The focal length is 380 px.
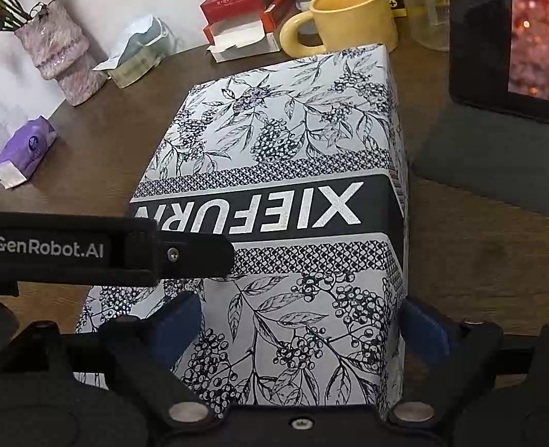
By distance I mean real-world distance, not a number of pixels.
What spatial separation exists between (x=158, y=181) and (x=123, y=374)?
0.554 feet

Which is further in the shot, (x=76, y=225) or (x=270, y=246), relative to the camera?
(x=270, y=246)

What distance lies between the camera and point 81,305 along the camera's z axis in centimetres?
34.4

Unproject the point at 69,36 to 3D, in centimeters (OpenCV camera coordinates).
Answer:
(-42.7, -37.5, 63.6)

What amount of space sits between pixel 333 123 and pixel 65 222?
14.4cm

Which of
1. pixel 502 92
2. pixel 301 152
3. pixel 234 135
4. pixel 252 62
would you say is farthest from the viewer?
pixel 252 62

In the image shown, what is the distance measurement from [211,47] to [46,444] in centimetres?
56.7

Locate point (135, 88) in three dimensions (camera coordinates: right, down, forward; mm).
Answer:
(-257, -244, 638)

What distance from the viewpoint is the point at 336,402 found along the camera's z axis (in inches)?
4.43

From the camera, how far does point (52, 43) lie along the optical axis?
2.026 ft

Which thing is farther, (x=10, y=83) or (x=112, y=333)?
(x=10, y=83)

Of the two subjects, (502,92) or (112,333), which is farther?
(502,92)

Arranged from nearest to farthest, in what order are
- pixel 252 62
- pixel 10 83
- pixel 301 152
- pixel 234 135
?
pixel 301 152
pixel 234 135
pixel 252 62
pixel 10 83

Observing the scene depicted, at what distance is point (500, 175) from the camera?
248 millimetres

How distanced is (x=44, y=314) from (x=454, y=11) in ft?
1.644

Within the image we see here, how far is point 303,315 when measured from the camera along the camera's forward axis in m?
0.136

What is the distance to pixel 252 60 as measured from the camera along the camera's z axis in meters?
0.507

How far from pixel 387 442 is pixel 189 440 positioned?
0.030 meters

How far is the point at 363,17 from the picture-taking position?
35.6 cm

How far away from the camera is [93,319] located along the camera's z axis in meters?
0.167

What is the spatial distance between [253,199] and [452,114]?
8.66 inches

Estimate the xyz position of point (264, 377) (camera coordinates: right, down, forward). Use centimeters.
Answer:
(-0.4, 5.4, 12.6)

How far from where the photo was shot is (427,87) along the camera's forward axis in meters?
0.332
